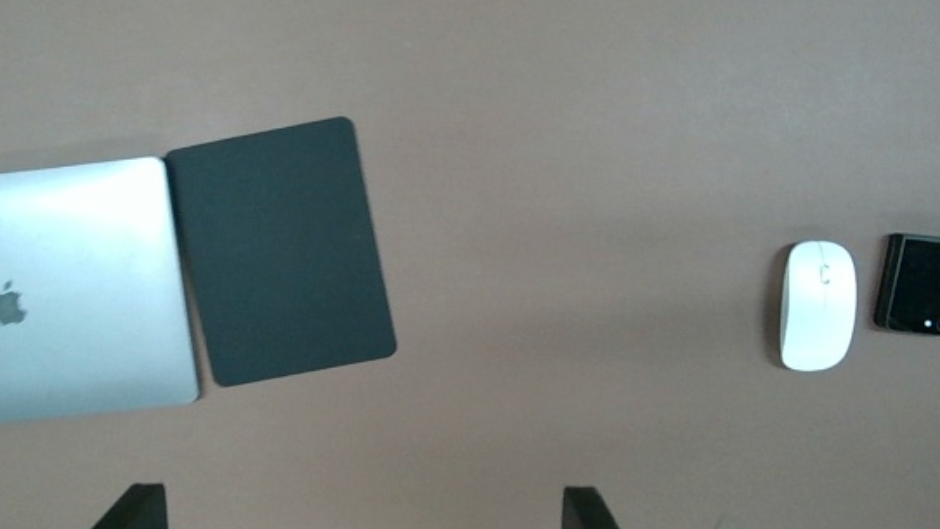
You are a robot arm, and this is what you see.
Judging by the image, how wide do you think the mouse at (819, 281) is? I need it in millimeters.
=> Maybe 62 mm.
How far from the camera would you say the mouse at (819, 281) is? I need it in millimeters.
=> Roughly 557 mm.
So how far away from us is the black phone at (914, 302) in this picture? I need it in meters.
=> It's about 0.57 m away.
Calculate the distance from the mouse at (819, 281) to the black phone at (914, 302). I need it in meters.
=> Best guess: 0.09 m.
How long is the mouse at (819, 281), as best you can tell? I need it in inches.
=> Maybe 4 in.
